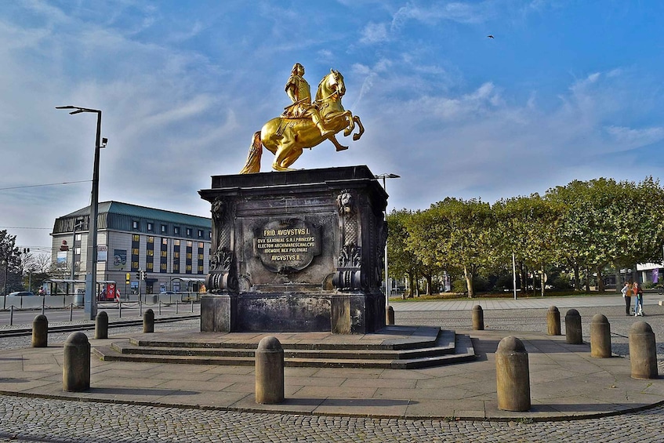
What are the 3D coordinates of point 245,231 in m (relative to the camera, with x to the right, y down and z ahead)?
(-2.30, 0.27, 14.49)

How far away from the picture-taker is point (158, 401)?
8.02 meters

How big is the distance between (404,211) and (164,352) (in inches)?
2253

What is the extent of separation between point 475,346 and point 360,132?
21.2 feet

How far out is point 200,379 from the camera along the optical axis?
9.69 m

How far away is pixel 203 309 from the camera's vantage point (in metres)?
13.9

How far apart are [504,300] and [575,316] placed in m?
34.1

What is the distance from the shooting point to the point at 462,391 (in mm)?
8422

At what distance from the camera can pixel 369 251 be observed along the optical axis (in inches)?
552

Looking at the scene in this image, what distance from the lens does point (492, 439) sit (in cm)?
619

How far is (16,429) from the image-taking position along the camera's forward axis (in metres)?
6.72

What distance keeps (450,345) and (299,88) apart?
825cm

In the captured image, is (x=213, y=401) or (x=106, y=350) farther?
(x=106, y=350)

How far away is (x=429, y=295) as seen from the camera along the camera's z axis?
2488 inches

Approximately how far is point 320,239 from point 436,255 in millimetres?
41046

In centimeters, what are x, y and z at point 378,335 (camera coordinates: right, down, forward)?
(107, 264, 1259)

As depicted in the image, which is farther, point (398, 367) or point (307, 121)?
point (307, 121)

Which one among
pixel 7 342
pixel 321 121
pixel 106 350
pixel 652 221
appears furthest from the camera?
pixel 652 221

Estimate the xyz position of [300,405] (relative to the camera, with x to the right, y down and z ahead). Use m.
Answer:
(-0.44, 2.61, 7.70)

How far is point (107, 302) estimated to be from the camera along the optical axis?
60500mm

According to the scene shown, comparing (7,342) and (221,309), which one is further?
(7,342)

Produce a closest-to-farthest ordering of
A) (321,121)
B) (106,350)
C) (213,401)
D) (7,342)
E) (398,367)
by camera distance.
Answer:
(213,401)
(398,367)
(106,350)
(321,121)
(7,342)

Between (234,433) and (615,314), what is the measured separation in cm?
2574
